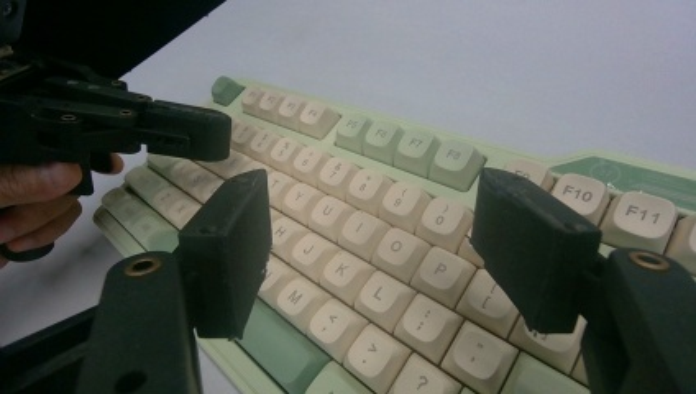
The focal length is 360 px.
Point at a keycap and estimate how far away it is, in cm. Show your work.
Pixel: (293, 360)
Edges: (263, 367), (294, 329)
Size in the image = √((294 - 263)² + (367 - 329)²) = 49 px
Real size ≈ 1.7 cm
Depth = focal length × real size / size in the image = 360 × 1.7 / 49 = 12.5 cm
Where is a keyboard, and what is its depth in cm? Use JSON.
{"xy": [384, 316], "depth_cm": 12.6}
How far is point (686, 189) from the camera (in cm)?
12.0
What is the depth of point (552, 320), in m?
0.074
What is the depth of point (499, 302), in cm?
11.6
